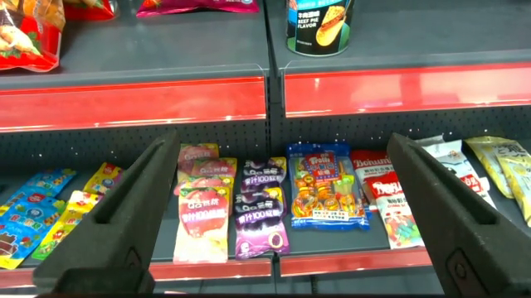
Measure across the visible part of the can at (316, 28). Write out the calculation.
True span ≈ 5.9 cm
Endpoints: (287, 28), (349, 28)
Span in pixels = 349 - 287 = 62 px
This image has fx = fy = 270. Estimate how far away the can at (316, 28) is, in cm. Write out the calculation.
Distance = focal length · true span / span in pixels = 270 · 5.9 / 62 = 25.7 cm
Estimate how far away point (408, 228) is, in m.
0.56
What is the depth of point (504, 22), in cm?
31.9
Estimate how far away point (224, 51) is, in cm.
28.4
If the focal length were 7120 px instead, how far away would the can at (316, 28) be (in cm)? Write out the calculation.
Distance = focal length · true span / span in pixels = 7120 · 5.9 / 62 = 677.5 cm
